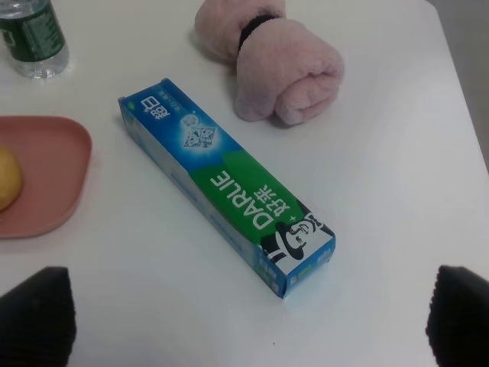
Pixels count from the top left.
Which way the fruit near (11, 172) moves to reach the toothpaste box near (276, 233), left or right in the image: right.
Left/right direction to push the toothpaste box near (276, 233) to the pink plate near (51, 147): left.
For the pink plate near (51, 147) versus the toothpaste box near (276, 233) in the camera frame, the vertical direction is up.
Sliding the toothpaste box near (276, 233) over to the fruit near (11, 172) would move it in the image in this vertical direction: up.
